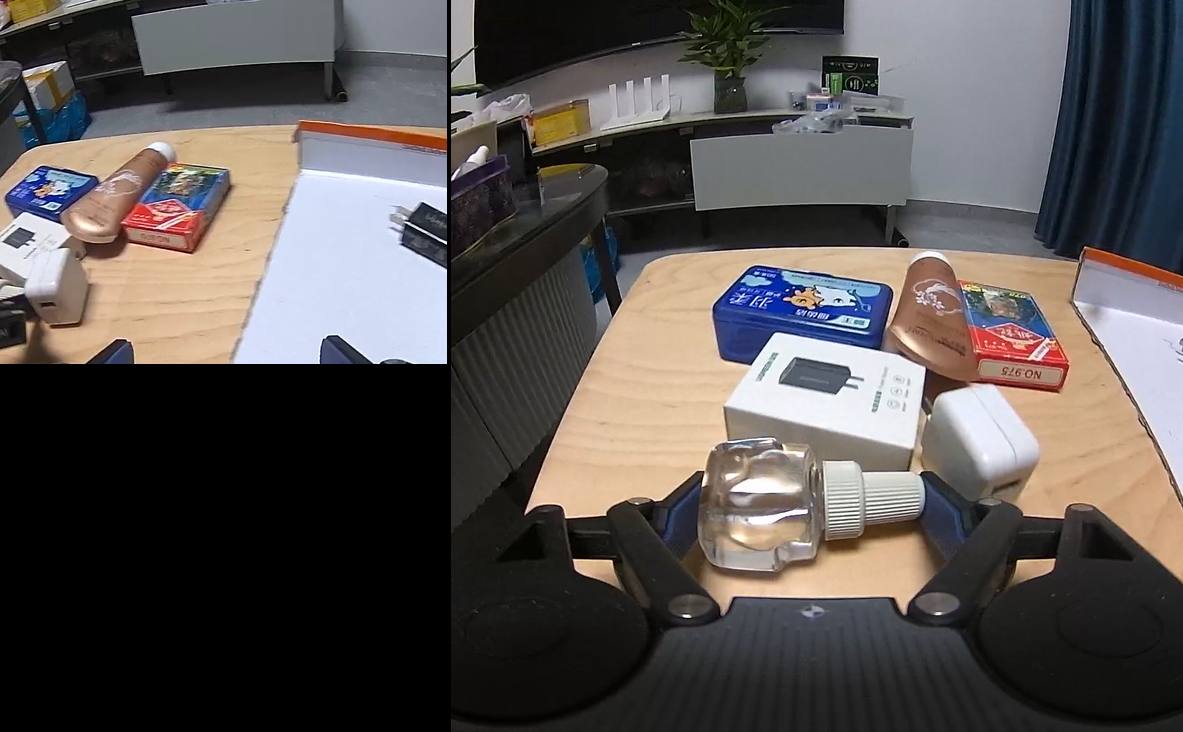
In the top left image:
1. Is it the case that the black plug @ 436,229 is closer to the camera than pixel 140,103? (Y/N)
Y
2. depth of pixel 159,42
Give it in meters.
About 1.212 m from the camera.
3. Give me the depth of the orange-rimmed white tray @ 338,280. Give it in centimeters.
Maybe 25.3 cm.
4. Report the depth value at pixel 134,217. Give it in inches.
The depth is 12.3 in.
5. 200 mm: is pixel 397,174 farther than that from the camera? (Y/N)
Y
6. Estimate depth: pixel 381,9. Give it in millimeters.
I'd estimate 1506 mm.
